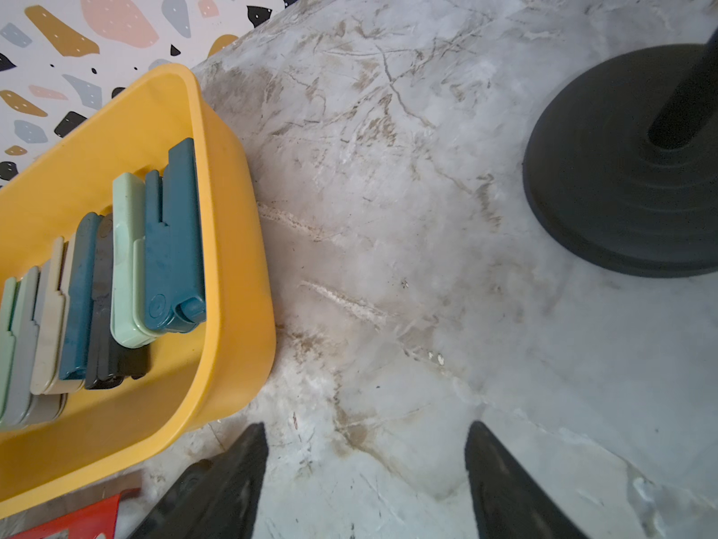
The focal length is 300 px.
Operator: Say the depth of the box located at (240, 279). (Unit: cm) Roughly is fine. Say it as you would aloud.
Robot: seventeen centimetres
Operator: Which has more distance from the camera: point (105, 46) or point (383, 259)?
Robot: point (105, 46)
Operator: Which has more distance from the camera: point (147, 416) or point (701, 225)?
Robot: point (147, 416)
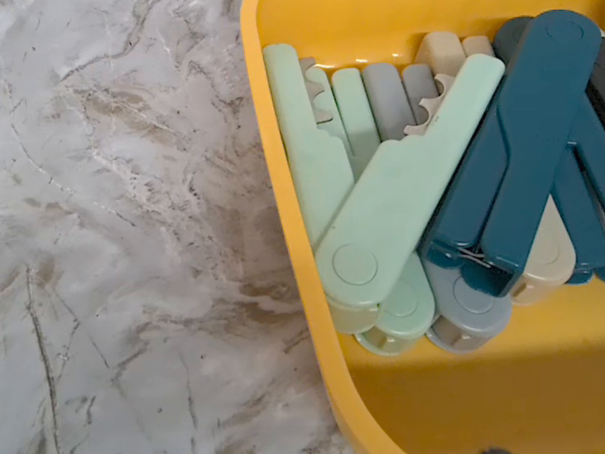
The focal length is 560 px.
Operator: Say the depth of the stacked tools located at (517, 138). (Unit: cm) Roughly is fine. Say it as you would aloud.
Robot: twenty-six centimetres
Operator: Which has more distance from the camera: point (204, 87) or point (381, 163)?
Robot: point (204, 87)
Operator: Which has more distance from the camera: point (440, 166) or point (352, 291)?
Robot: point (440, 166)
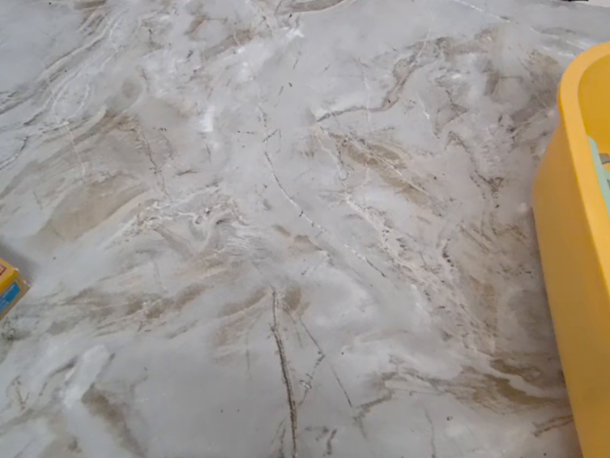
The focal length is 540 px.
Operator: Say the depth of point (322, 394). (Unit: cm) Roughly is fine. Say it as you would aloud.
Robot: twenty-four centimetres
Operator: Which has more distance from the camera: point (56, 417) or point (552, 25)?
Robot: point (552, 25)
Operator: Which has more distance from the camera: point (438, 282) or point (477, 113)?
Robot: point (477, 113)
